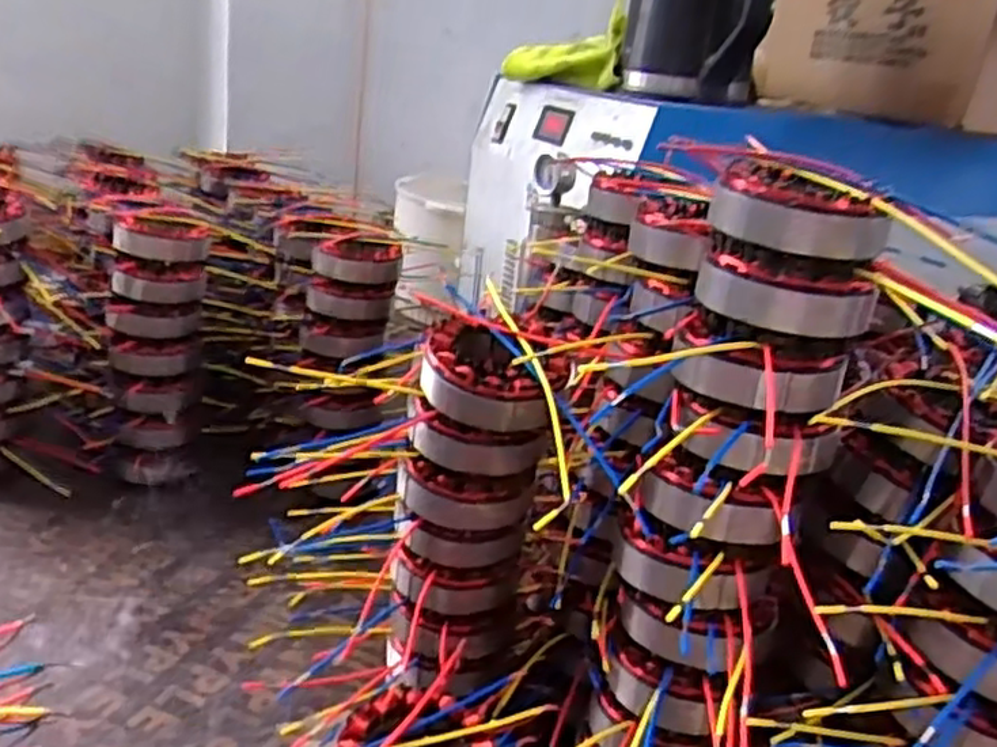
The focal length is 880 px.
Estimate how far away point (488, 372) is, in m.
0.50
